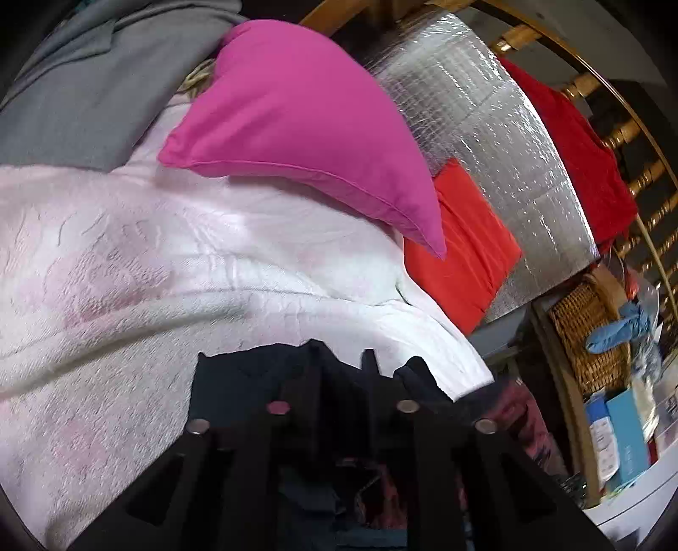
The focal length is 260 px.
**For this image, is the magenta pillow @ (296,126) less than 10 centimetres away from the camera?
a: No b: Yes**
a

**Guess how far the orange cushion @ (458,246) is from the lens.
a: 41.5 centimetres b: 61.9 centimetres**
b

**What's the camera depth reading for the silver foil panel @ (487,106)?
a: 50.0 centimetres b: 26.2 centimetres c: 95.3 centimetres**
a

**Report the depth value at the spot at (501,157).
a: 58.1 centimetres b: 95.0 centimetres**
a

**Identify whichever of the spot at (215,181) and the spot at (427,426) lies farther from the camera.
a: the spot at (427,426) b: the spot at (215,181)**
b

**Is distance camera to the spot at (198,301) smaller than 9.1 centimetres?
a: No b: Yes**
a

**The spot at (457,187) — depth?
a: 123.2 centimetres b: 62.5 centimetres**
b

